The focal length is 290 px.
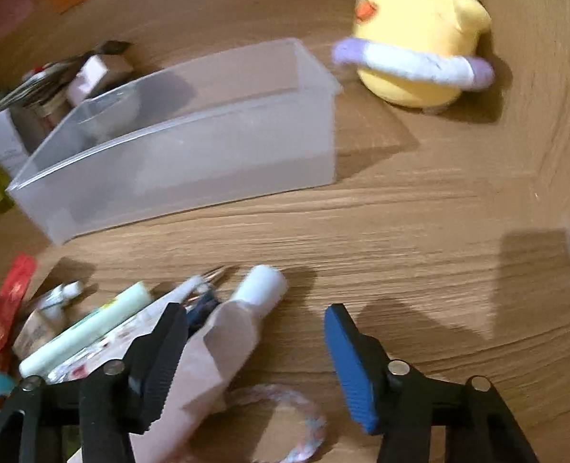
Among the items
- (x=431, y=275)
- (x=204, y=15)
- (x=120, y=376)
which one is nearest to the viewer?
(x=120, y=376)

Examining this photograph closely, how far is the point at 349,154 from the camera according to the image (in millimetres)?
230

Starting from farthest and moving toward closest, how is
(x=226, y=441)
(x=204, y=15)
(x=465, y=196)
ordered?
1. (x=204, y=15)
2. (x=465, y=196)
3. (x=226, y=441)

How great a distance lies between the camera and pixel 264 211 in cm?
20.1

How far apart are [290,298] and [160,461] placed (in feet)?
0.338

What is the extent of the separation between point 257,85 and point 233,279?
8.66 inches

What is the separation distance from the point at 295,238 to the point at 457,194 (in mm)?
122

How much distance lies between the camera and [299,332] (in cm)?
14.0

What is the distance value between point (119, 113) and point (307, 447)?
34.8 cm

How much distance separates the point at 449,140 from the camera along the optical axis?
22.7 centimetres

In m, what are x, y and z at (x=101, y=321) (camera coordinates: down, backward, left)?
(0.053, -0.143, 0.106)

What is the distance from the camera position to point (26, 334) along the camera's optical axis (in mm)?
133

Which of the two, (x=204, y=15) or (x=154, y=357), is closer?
(x=154, y=357)

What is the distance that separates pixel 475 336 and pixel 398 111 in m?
0.227

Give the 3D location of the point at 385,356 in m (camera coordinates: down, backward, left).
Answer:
(0.038, -0.082, -0.032)

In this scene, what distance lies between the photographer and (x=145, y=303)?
152mm

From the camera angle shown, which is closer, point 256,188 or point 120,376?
point 120,376

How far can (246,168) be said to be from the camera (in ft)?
0.627

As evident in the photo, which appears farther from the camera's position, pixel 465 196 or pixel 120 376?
pixel 465 196

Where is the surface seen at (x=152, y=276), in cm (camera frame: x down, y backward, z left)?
(2.9, -17.7, 8.6)

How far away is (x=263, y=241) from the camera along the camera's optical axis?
183 millimetres

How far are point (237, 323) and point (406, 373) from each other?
7.5 centimetres

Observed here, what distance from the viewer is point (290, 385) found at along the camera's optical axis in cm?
12.2
